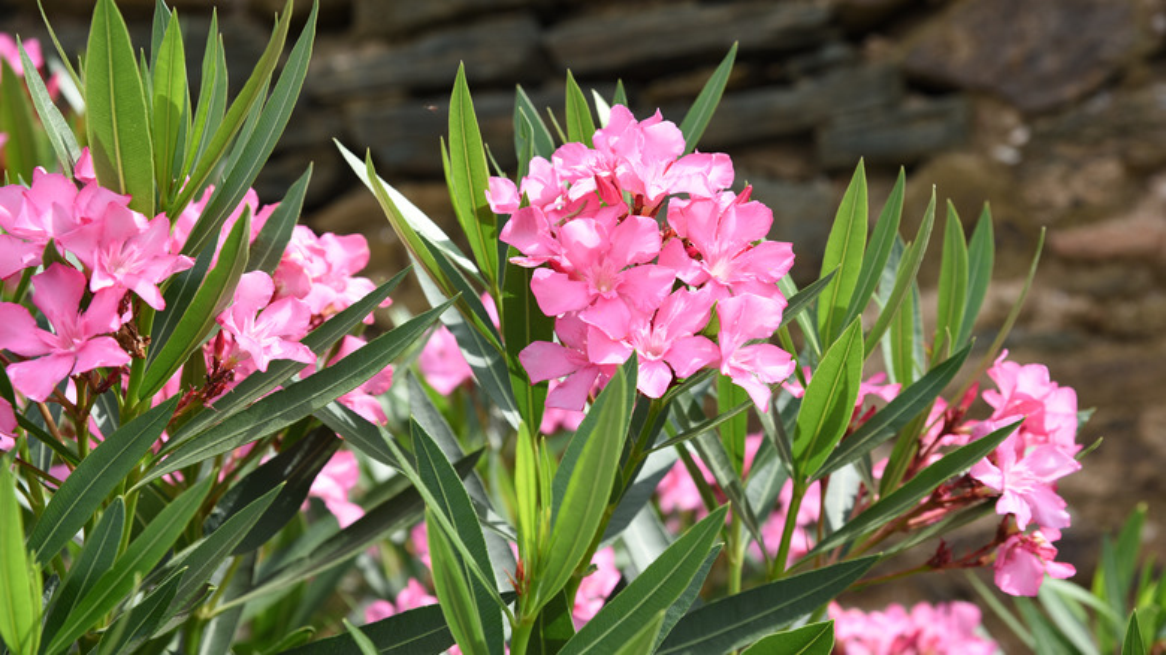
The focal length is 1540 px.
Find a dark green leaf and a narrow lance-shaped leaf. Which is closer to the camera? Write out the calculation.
Dark green leaf: at (96, 480), depth ≈ 53.0 cm
Narrow lance-shaped leaf: at (470, 181), depth ≈ 61.2 cm
Comparison: 53.0 < 61.2
Closer to the camera: dark green leaf
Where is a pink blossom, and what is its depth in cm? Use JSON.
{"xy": [656, 340], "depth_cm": 55.2}
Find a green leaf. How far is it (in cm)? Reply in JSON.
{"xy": [295, 398], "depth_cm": 56.7}
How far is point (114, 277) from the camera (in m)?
0.537
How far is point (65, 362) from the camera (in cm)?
53.4
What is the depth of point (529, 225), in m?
0.568
